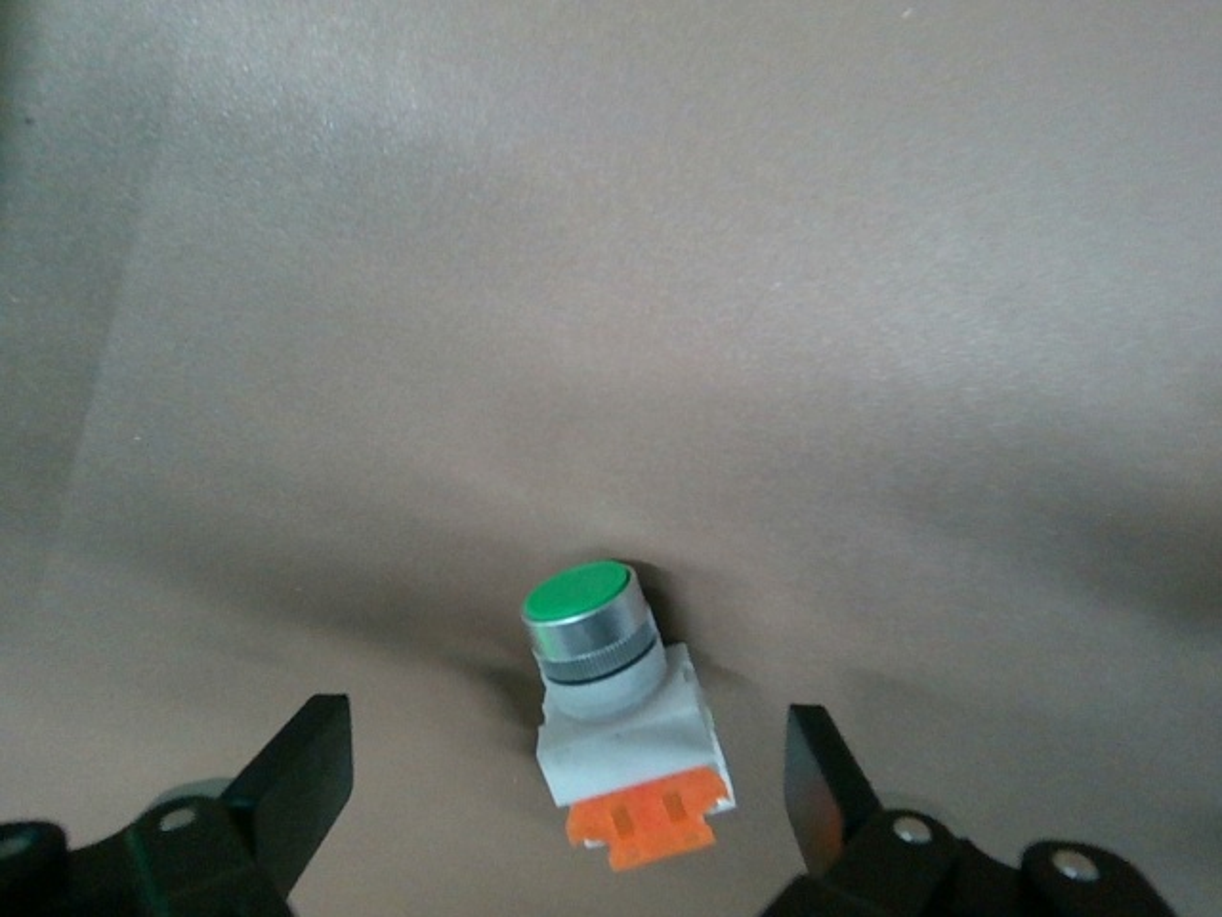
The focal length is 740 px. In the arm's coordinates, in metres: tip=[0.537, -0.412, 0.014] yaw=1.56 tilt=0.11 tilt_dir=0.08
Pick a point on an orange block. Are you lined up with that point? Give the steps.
Orange block: at (646, 822)
Where the gripper would land: (570, 746)
Error right in the image ≈ 0.016 m
Error up in the image ≈ -0.010 m
Image right, in the arm's axes = (cos(yaw), sin(yaw)) = (cos(1.56), sin(1.56)) = (0.011, 1.000)
Image up, in the arm's axes = (-sin(yaw), cos(yaw)) = (-1.000, 0.011)
Move = error right · image right + error up · image up = 0.016 · (0.011, 1.000) + (-0.010) · (-1.000, 0.011) = (0.010, 0.016) m
Target = tip + move = (0.537, -0.412) + (0.010, 0.016) = (0.547, -0.396) m
Length of the move = √(0.010² + 0.016²) = 0.019 m
Lined up (within 0.02 m)? 0.019 < 0.02, so yes
